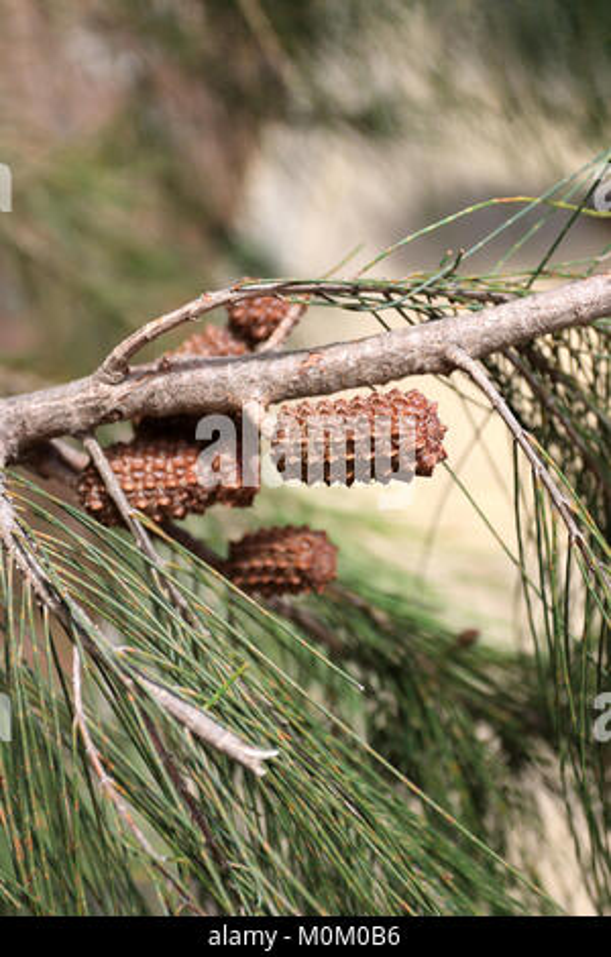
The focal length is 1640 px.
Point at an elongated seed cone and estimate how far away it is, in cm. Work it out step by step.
Pixel: (165, 481)
Opposite edges: (78, 485), (253, 487)
Apparent size = √((253 - 78)² + (487 - 485)²) = 175 px
True size ≈ 3.0 cm
Distance = focal length × true size / apparent size = 1640 × 3.0 / 175 = 28.1 cm
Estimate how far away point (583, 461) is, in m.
0.295
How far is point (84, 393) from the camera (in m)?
0.277
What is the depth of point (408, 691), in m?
0.353
